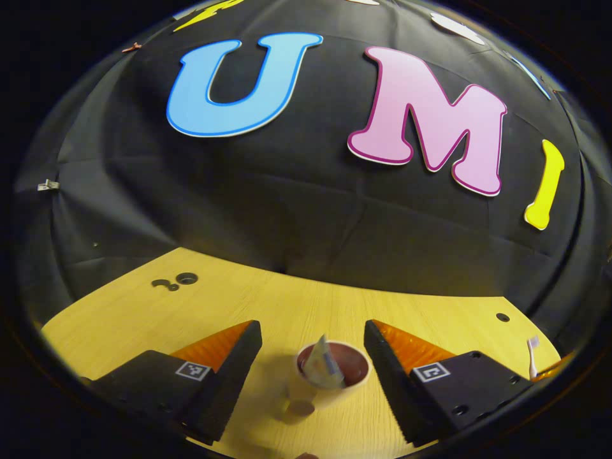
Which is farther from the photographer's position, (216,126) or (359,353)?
(216,126)

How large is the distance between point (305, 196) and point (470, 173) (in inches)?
13.10

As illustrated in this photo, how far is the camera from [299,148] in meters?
0.331

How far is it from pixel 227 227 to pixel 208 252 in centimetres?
11.4

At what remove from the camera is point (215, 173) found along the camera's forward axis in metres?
0.375

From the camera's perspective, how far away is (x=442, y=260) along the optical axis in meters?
0.385

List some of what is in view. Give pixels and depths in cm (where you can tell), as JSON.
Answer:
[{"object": "toothpaste tube", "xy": [323, 364]}, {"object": "wooden desktop", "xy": [291, 306], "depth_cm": 35.6}]

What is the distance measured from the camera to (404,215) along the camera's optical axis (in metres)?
0.357

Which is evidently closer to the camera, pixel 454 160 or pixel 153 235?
pixel 454 160

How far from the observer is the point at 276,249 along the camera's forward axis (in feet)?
1.463

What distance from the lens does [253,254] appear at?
46.4 centimetres

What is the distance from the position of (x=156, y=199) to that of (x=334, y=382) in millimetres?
561

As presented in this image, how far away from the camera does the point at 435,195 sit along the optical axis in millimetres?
327

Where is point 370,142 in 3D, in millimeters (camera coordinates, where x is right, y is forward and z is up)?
(106, 306, 169)

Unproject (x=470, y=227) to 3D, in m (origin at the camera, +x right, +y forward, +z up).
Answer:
(0.354, 0.336, 0.010)

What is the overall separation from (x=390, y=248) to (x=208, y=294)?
0.379m

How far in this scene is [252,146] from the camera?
338mm

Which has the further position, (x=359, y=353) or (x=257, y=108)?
(x=257, y=108)
